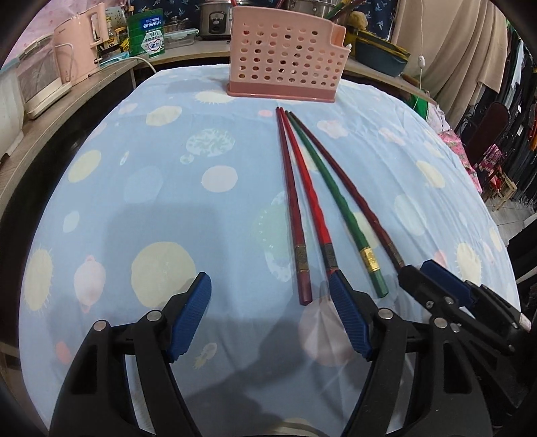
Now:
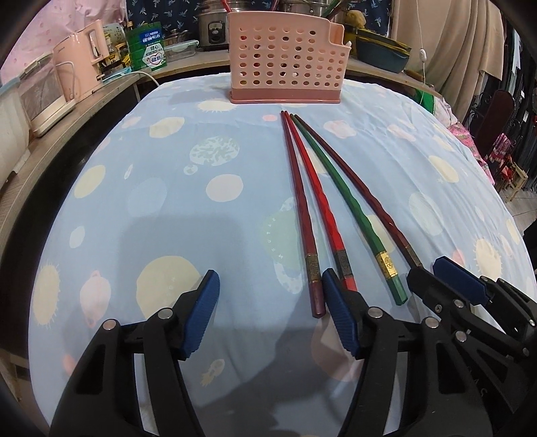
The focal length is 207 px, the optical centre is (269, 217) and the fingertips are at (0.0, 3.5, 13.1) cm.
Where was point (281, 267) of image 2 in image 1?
[271, 256]
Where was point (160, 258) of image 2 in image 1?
[155, 244]
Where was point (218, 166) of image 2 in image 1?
[213, 157]
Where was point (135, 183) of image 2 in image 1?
[131, 170]
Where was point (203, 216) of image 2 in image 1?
[198, 206]
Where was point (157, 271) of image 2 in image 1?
[152, 258]
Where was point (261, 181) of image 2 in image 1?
[255, 175]
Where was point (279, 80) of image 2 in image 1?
[277, 77]
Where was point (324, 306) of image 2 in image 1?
[311, 295]
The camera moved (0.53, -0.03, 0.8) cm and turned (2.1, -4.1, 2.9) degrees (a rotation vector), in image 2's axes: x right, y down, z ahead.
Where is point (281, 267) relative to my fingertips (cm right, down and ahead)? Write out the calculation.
In image 1: (271, 256)
Lens distortion: small
Without the rotation = (271, 256) rotated by (-2.1, 4.1, -2.9) degrees = (288, 264)
Disparity in x = 288 - 281 = 7 px, too small to triangulate
Estimated depth ≈ 12.7 cm
Right of the camera = (x - centre x) * depth / focal length = (281 - 269) * 12.7 / 207 = 0.7 cm
Down from the camera = (y - centre y) * depth / focal length = (267 - 217) * 12.7 / 207 = 3.1 cm
Offset = (right, down, depth) - fingertips = (0.7, 3.1, 12.7) - (0.0, 3.5, 13.1) = (0.7, -0.4, -0.4) cm
Would closing now pinch that exact spot? yes
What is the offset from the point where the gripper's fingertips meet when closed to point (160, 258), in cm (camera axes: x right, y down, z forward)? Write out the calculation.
In image 1: (155, 244)
Lens distortion: significant, but it mostly cancels in the depth
Without the rotation = (155, 244) rotated by (-2.1, 4.1, -2.9) degrees = (175, 256)
Disparity in x = 175 - 160 = 15 px
Pixels from centre = 175 - 269 = -94 px
Depth = (focal length * move right - pixels from centre * move ahead) / disparity = (207 * 0.53 - (-94) * 0.8) / 15 = (109.71 - (-75.2)) / 15 = 184.91 / 15 = 12.3 cm
Right of the camera ≈ -7.3 cm
Down from the camera ≈ 2.7 cm
Offset = (right, down, depth) - fingertips = (-7.3, 2.7, 12.3) - (0.0, 3.5, 13.1) = (-7.3, -0.8, -0.8) cm
Would closing now pinch that exact spot? no
